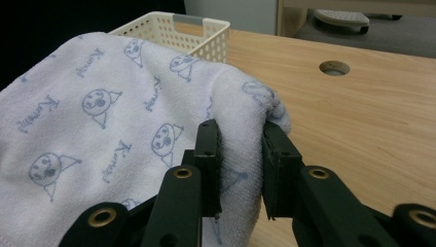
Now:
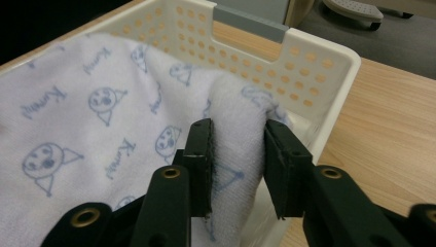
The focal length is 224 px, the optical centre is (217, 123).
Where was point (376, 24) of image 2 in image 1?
[365, 28]
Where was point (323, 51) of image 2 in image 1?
[217, 25]
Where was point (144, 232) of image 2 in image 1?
on the gripper
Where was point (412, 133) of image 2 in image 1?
[284, 66]
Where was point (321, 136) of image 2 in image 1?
[195, 48]
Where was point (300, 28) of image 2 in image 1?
[295, 40]
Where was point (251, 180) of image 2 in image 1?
moved
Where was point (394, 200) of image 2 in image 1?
hidden
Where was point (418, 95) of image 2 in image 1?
[298, 49]
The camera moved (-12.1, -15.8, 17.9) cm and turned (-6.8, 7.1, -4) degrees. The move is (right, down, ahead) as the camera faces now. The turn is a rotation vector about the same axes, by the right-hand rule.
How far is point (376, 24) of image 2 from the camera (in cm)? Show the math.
Match in image 1: (365, 28)
Lens distortion: small
Without the rotation = (365, 28) rotated by (6.8, -7.1, 4) degrees = (341, 13)
Shift in x = 341 - 376 = -35 px
Pixels from centre = 341 - 217 = 124 px
Depth = (focal length * move right - pixels from centre * move ahead) / shift = (224 * (-12.1) - 124 * 17.9) / (-35) = (-2710.4 - 2219.6) / (-35) = -4930 / (-35) = 140.9 cm
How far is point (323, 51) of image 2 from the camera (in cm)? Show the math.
Match in image 1: (217, 25)
Lens distortion: small
Without the rotation = (217, 25) rotated by (6.8, -7.1, 4) degrees = (197, -10)
Shift in x = 197 - 323 = -126 px
Pixels from centre = 197 - 217 = -20 px
Depth = (focal length * move right - pixels from centre * move ahead) / shift = (224 * (-12.1) - (-20) * 17.9) / (-126) = (-2710.4 - (-358)) / (-126) = -2352.4 / (-126) = 18.7 cm
